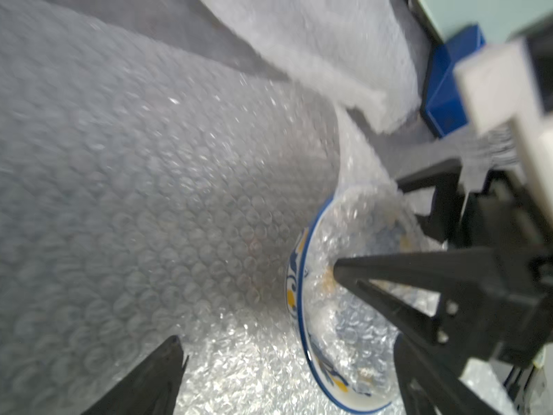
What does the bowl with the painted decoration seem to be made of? Glazed ceramic.
The wrap at pixel (101, 215) or the spot at pixel (423, 90): which one is nearer the camera? wrap at pixel (101, 215)
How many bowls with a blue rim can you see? Just one.
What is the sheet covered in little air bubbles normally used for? It is normally used to cushion and protect fragile things during packing or shipping.
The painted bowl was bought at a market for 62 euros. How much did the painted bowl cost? The painted bowl cost 62 euros.
